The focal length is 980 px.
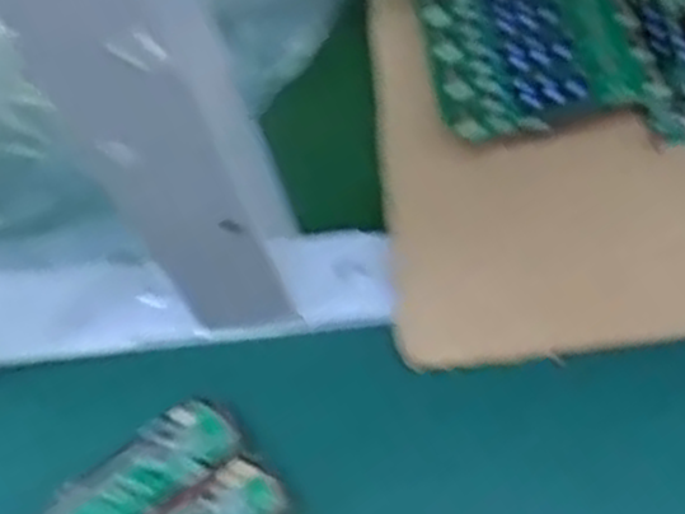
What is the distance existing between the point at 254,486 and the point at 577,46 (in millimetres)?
235

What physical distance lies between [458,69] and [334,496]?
19.3cm

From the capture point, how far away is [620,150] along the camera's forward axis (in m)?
0.45

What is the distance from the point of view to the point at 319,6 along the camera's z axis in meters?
0.48

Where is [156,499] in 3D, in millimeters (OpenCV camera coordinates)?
(-66, 90, 397)

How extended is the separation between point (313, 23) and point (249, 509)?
0.738 ft

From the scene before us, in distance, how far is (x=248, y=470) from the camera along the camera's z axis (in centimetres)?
39.5

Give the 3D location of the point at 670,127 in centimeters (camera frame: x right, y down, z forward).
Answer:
(15.2, -6.0, 43.6)

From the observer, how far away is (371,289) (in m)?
0.43

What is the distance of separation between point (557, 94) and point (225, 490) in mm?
212

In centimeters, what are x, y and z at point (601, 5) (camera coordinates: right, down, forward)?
(12.4, -12.2, 45.6)

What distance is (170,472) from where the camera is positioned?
40.0 cm

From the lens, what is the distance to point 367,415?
0.40m

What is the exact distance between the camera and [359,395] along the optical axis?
1.333ft

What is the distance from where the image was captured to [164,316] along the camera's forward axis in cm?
44.1

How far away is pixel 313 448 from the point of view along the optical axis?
401 mm
